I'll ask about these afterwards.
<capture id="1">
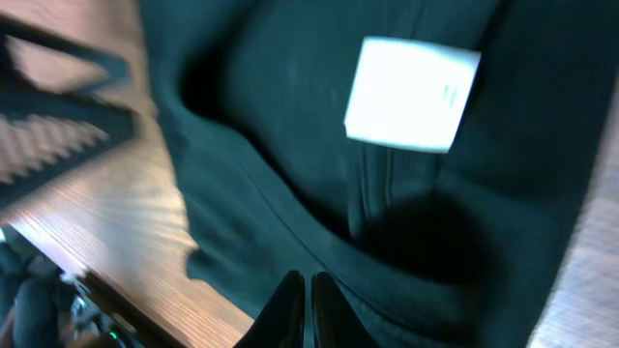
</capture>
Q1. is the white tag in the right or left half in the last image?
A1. right

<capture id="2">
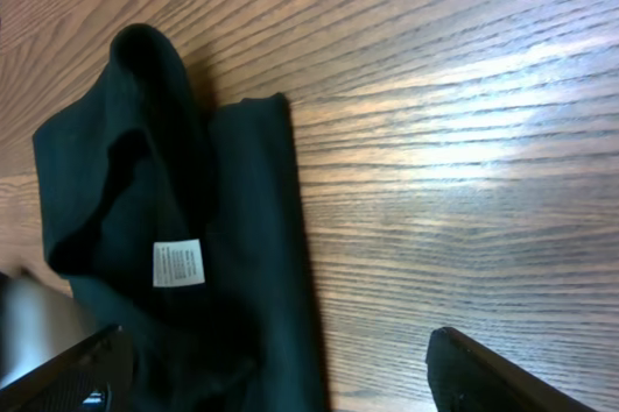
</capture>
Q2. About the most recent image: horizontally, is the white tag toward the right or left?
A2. left

